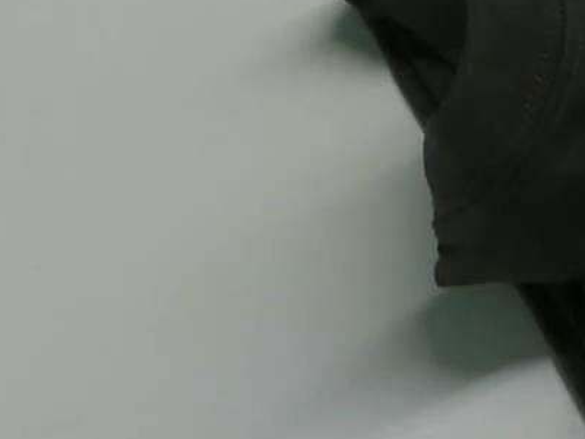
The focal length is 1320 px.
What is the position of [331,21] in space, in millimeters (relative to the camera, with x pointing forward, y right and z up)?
(423, 13, 62)

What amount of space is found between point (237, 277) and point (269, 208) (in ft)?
0.082

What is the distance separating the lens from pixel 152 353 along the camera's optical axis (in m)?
0.356

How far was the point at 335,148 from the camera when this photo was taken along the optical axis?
1.287 feet

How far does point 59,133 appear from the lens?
0.404 meters

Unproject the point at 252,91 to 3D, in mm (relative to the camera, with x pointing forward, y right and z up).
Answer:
(408, -12, 38)

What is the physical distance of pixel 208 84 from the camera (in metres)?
0.411

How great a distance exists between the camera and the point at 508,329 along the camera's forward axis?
1.146 feet

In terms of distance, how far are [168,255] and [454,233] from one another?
0.096 m

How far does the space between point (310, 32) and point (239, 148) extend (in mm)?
50

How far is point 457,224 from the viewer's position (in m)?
0.309

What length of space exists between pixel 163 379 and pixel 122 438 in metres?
0.019

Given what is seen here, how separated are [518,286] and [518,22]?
8.2 cm

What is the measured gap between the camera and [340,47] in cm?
41.6

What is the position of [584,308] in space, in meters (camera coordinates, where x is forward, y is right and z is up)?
(0.343, 0.077, -0.023)

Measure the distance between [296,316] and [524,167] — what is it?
0.089 meters

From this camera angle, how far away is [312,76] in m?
0.409

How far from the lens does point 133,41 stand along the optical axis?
0.424 metres
